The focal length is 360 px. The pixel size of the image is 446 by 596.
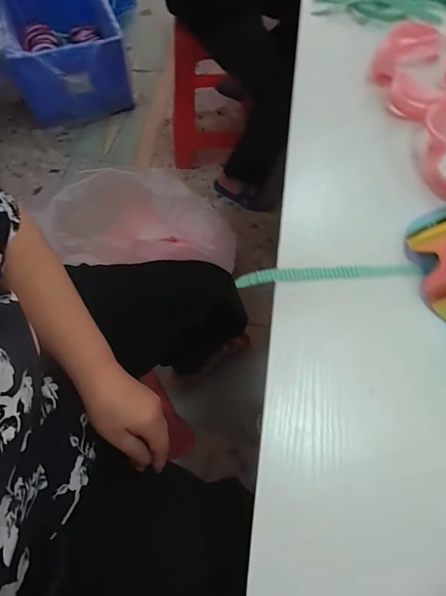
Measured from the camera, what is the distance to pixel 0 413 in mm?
251

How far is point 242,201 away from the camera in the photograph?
1.35 m

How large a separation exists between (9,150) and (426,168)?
1.51 m

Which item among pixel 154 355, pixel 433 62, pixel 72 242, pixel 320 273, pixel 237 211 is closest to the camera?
pixel 320 273

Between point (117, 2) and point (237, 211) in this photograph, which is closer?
point (237, 211)

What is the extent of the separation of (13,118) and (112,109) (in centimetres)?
38.5

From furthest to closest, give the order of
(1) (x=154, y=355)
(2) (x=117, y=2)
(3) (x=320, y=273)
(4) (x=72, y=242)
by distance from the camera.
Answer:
(2) (x=117, y=2)
(1) (x=154, y=355)
(4) (x=72, y=242)
(3) (x=320, y=273)

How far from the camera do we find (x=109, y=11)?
1455 mm

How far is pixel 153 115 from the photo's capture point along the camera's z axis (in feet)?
5.14

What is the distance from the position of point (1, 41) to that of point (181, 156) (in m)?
0.74

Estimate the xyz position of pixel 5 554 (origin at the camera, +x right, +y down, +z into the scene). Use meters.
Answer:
(-0.157, 0.184, 0.262)

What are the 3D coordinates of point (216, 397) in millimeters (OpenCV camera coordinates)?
(-19, 274, 1002)

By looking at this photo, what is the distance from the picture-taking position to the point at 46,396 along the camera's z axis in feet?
1.20

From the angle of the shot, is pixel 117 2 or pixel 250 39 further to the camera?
pixel 117 2

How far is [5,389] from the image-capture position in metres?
0.25

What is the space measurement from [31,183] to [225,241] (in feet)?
3.03

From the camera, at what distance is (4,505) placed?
276 mm

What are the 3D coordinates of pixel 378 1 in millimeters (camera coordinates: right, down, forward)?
(247, -471, 564)

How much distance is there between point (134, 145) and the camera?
154.6 cm

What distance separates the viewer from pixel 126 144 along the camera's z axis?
1541 mm

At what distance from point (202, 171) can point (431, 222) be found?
114.7 centimetres

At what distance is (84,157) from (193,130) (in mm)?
465

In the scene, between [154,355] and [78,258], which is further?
[154,355]
